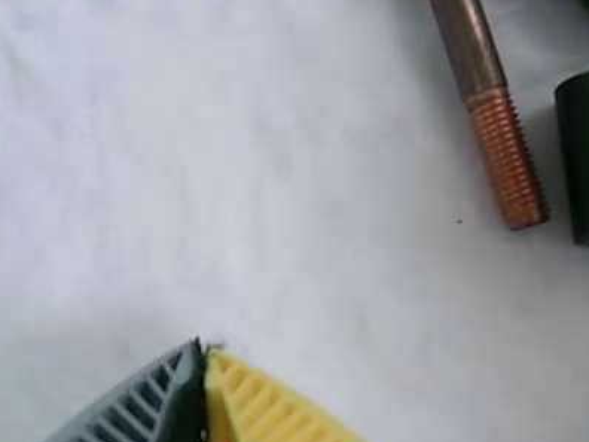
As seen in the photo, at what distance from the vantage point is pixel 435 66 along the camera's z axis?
15.4 centimetres

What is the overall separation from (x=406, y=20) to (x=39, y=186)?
0.092 metres

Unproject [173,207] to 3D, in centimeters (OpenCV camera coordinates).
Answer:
(-2.7, -0.3, 14.8)

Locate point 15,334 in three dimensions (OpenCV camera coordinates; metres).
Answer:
(-0.062, 0.025, 0.145)

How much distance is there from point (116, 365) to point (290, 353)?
0.038m

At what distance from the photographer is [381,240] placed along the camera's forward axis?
146 mm

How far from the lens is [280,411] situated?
11.3cm

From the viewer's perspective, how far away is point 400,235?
14.6 cm

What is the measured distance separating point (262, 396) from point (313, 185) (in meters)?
0.052

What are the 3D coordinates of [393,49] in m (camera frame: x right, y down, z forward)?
(0.022, -0.038, 0.155)

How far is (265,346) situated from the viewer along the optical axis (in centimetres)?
14.1

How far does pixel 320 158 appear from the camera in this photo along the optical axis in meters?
0.151

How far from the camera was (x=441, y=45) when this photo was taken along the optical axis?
156 mm

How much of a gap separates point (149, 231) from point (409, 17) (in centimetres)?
7.6

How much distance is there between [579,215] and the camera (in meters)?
0.142

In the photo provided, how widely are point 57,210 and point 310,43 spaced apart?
0.070m

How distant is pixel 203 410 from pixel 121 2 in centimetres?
9.8

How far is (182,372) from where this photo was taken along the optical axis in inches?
4.82
